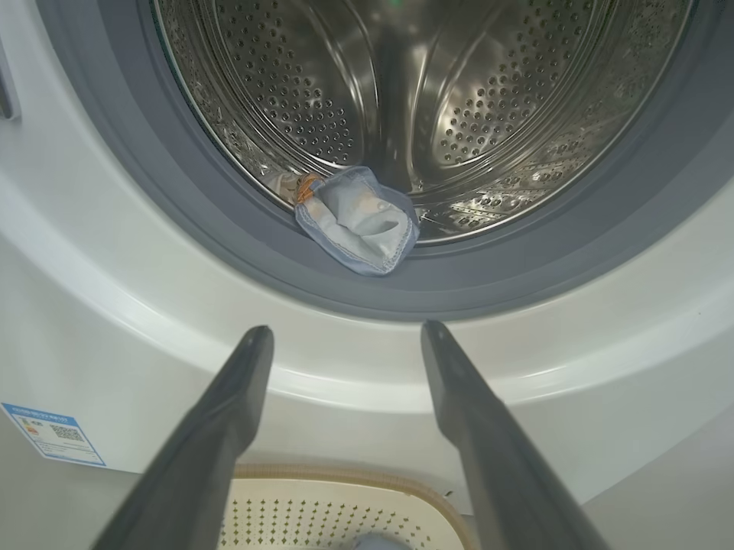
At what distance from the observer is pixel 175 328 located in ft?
0.804

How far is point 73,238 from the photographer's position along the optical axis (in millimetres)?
201

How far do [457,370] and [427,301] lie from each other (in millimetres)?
149

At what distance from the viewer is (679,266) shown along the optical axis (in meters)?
0.218

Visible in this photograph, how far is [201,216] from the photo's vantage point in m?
0.199

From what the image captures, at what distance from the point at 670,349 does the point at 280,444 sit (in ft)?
0.970

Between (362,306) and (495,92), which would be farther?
(495,92)

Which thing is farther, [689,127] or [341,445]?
[341,445]

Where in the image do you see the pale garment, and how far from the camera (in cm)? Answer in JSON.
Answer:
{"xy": [358, 222], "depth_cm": 26.5}

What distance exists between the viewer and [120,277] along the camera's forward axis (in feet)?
0.723

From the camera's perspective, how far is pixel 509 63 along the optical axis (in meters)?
0.422

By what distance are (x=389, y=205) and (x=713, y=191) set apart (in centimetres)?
17.8

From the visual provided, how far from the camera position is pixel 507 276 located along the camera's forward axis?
229 millimetres

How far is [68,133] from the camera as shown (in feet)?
0.541

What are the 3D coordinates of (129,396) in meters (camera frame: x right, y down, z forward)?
(-0.181, 0.093, 0.282)

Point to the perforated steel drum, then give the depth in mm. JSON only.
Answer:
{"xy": [419, 92], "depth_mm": 442}

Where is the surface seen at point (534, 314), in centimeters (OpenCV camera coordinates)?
(10.8, 2.6, 24.7)

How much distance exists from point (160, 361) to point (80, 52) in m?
0.186

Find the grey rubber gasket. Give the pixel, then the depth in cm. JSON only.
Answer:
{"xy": [174, 199], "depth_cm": 19.2}
